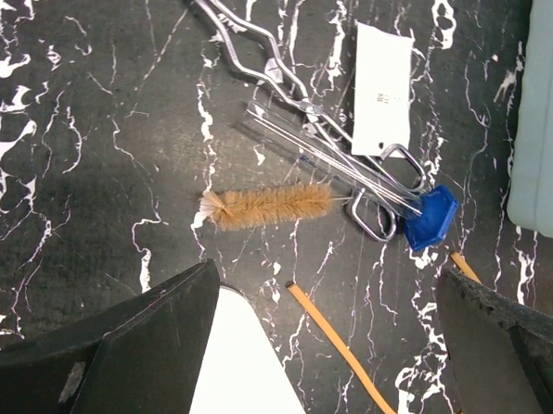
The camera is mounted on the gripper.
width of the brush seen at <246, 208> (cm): 2.5
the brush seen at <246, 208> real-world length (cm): 9.3
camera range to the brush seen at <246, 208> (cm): 26.7
